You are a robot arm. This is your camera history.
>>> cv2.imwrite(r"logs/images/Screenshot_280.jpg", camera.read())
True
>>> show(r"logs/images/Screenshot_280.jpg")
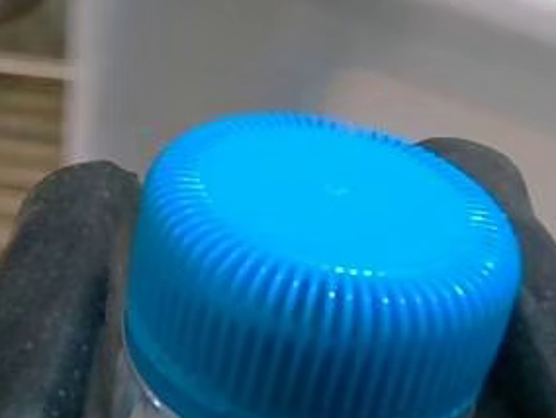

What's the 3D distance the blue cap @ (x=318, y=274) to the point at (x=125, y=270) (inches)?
Somewhere around 0.9in.

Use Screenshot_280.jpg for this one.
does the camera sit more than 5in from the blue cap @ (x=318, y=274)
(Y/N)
N

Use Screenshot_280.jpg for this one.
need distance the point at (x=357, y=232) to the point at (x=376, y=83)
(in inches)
About 6.5in apart.

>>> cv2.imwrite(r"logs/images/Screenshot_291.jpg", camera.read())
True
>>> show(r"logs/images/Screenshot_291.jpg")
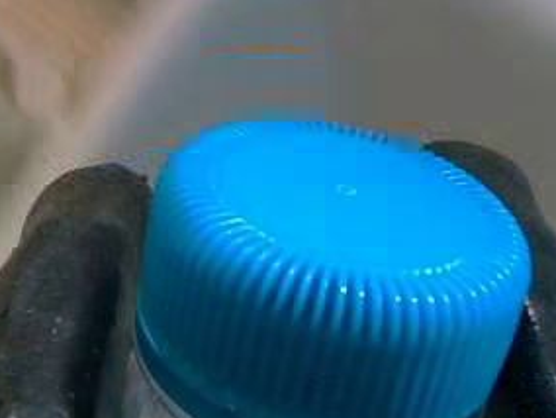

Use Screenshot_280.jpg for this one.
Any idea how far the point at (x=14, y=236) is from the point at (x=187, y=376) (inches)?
They're about 0.9in apart.

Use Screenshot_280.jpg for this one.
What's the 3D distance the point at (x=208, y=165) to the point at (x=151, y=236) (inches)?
They're about 0.3in apart.

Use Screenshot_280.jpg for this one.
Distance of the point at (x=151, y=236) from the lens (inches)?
It's about 2.7in away.

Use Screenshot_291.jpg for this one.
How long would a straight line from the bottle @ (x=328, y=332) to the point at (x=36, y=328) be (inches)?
It's about 0.9in.

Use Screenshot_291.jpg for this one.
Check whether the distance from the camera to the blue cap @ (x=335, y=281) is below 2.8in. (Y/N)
Y

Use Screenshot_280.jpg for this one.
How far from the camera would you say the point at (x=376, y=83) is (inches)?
I'd estimate 8.8in.

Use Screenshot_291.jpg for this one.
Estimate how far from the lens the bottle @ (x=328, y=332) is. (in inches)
The bottle @ (x=328, y=332) sits about 2.3in away.

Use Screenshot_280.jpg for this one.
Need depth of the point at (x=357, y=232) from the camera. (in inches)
2.6in, roughly.

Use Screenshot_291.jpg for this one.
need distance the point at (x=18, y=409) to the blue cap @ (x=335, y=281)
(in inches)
Around 1.0in.

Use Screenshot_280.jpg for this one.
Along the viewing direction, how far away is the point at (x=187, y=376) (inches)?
2.5in from the camera.

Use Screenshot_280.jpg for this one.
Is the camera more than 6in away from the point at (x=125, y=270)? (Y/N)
N

